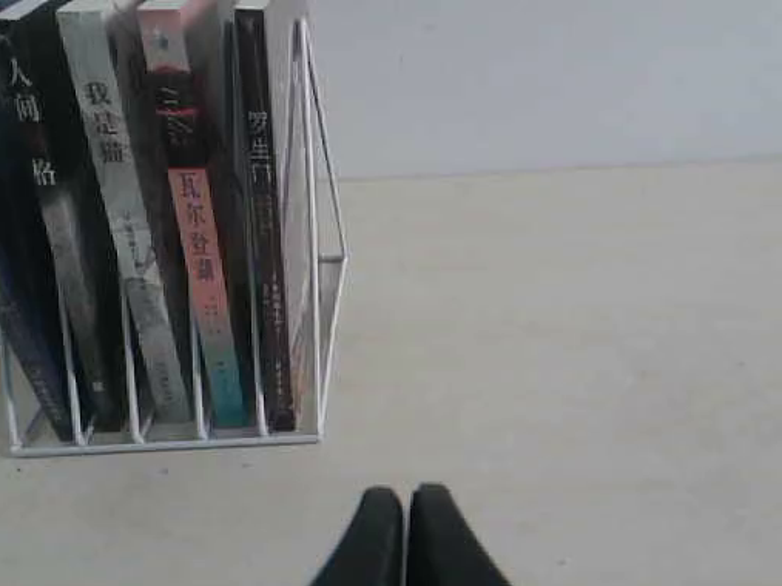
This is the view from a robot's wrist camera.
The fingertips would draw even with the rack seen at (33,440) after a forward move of 26.4cm.
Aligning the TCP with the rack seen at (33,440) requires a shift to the left.
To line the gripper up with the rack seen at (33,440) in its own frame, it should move 19.8cm left and 12.1cm down.
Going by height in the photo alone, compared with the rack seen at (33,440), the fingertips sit lower.
